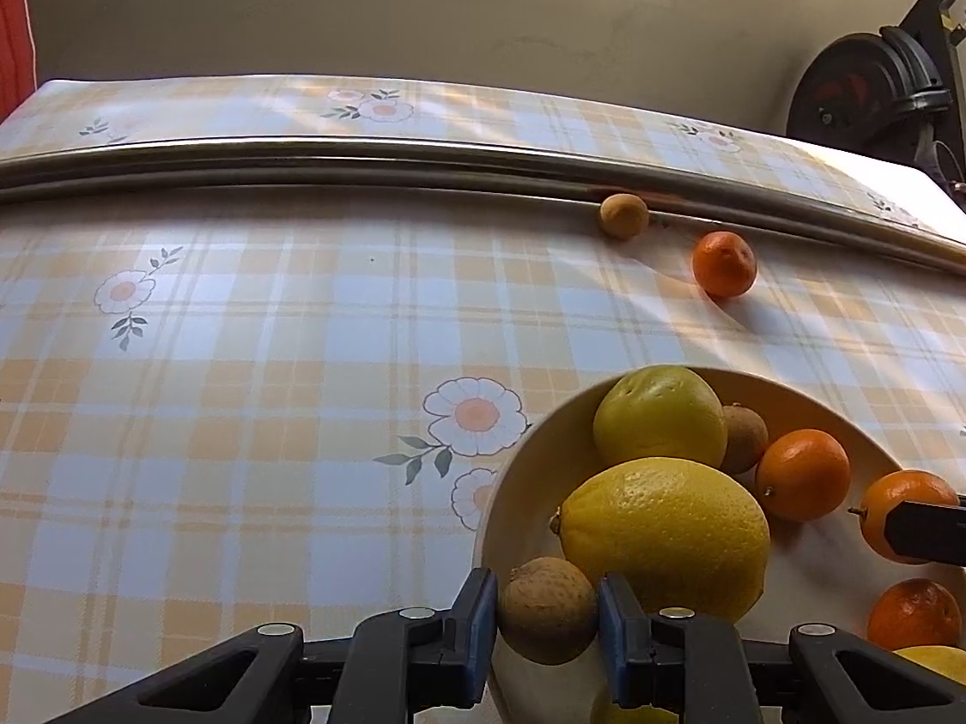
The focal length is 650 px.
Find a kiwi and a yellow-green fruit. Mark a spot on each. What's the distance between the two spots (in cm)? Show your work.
Kiwi: pixel (548, 606), depth ~ 12.9 cm
Yellow-green fruit: pixel (672, 525), depth ~ 17.2 cm
Difference in the image plane ~ 3.5 cm
Depth difference = 17.2 - 12.9 = 4.3 cm
Distance = sqrt(difference in the image plane**2 + depth difference**2) = sqrt(3.5**2 + 4.3**2) = 5.5 cm
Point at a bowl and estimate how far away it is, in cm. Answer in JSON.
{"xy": [824, 575], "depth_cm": 23.1}
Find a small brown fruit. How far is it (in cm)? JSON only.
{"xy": [624, 215], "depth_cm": 32.9}
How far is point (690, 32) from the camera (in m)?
1.29
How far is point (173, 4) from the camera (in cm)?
108.2
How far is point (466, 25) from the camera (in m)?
1.26
